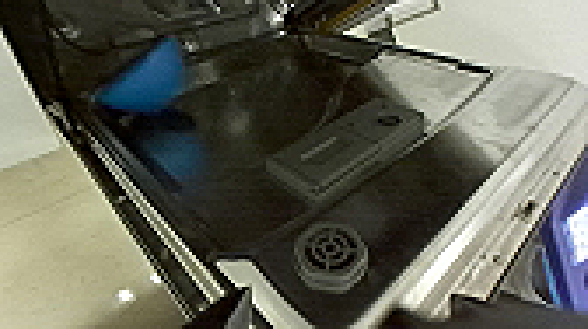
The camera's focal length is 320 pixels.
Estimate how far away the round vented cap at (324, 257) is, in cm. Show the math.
True size ≈ 4.5 cm
Edge pixels: (295, 257), (365, 257)
Size in pixels = 365 − 295 = 70 px
Depth = focal length × true size / size in pixels = 320 × 4.5 / 70 = 20.6 cm
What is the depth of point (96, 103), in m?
0.408
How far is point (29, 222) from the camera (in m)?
0.694
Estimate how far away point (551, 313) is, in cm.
7.3
